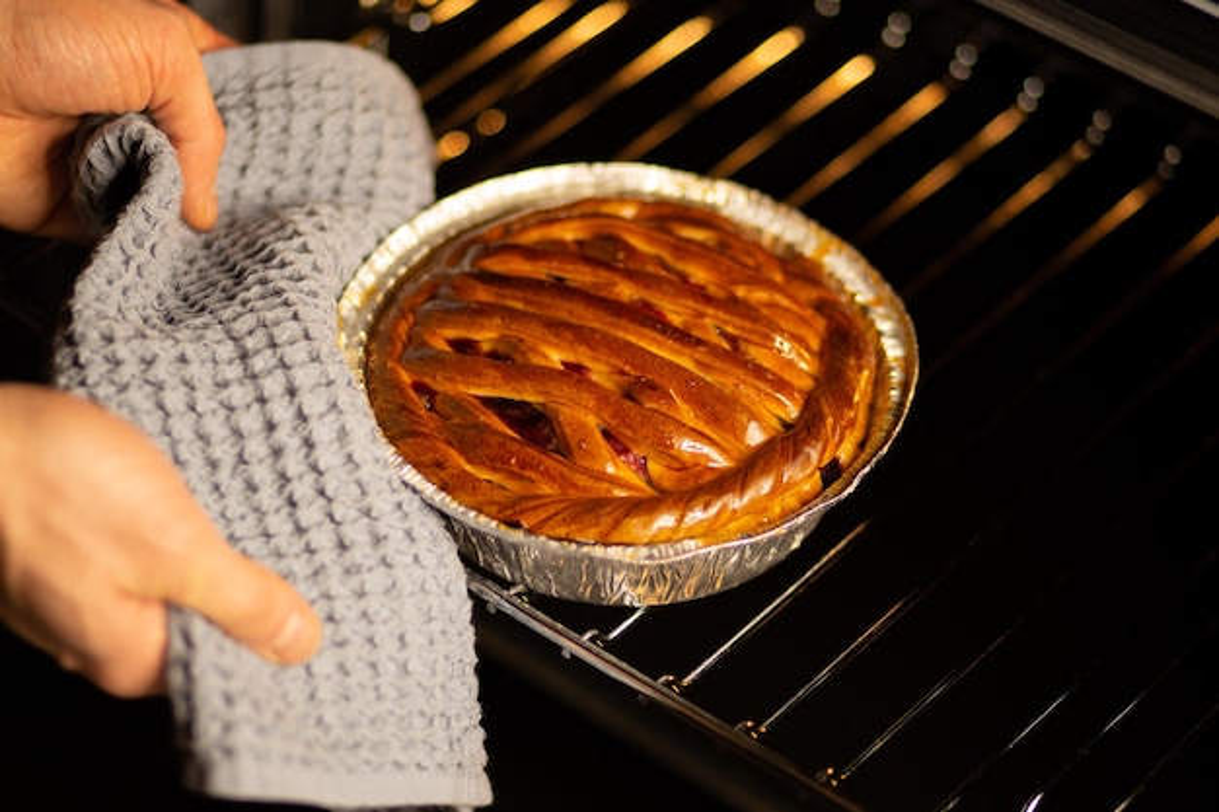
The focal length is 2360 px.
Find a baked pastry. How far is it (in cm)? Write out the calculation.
Pixel: (622, 372)
Edges: (369, 357), (871, 388)
Span in the image = √((871 - 369)² + (388 - 357)²) = 503 px
Actual span ≈ 19.5 cm
Depth = focal length × actual span / span in the image = 2360 × 19.5 / 503 = 91.5 cm
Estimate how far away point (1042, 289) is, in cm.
111.6
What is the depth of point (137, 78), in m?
0.918
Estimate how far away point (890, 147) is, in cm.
119.0
